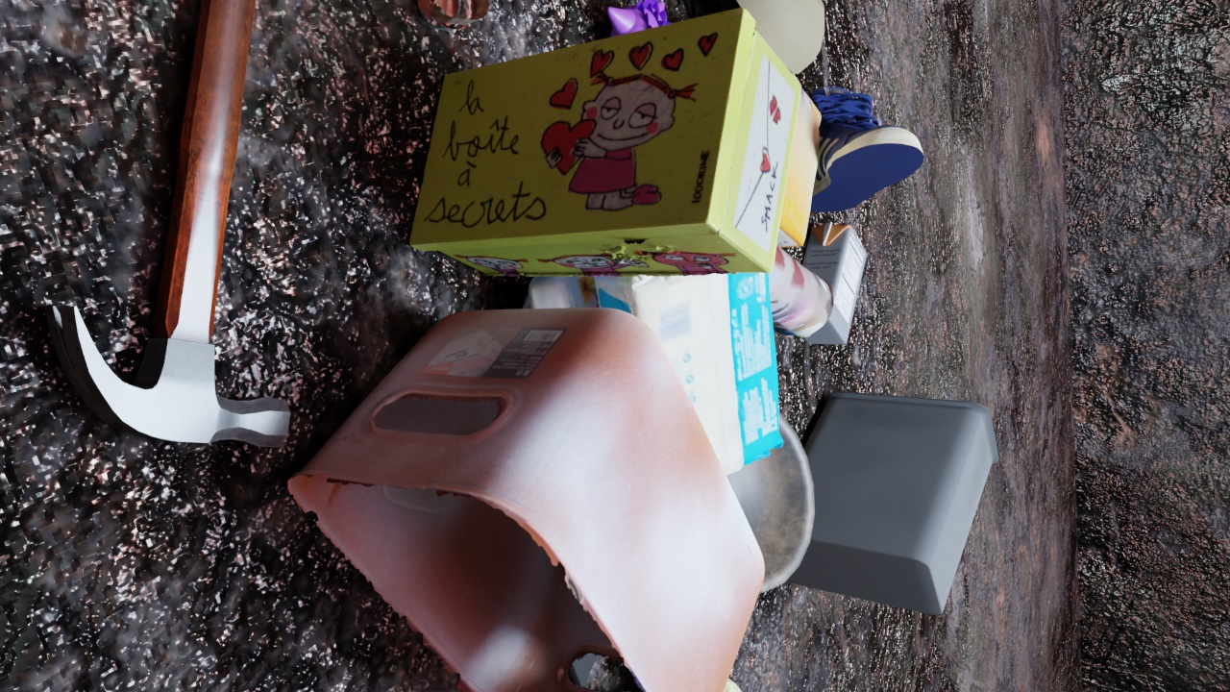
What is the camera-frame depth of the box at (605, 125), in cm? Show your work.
Opposite edges: (428, 147), (790, 147)
Physical size parallel to the image plane ≈ 21.3 cm
Size in pixels = 790 − 428 = 362 px
Focal length ≈ 880 px
Distance = focal length × physical size ÷ size in pixels = 880 × 21.3 ÷ 362 = 51.8 cm
